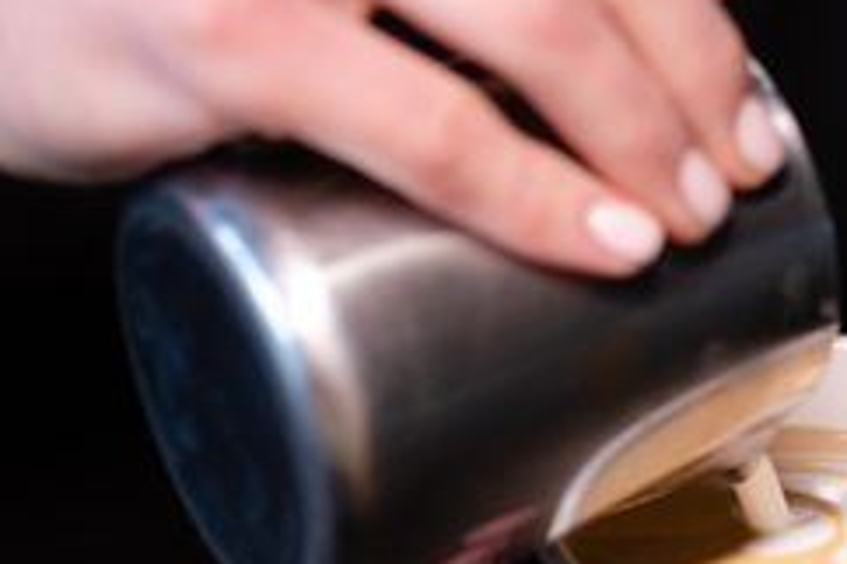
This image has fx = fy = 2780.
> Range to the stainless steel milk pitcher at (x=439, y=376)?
0.437 m
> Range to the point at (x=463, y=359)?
0.439 m
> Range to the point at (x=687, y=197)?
0.450 m
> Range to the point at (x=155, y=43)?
0.427 m
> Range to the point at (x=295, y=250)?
0.431 m
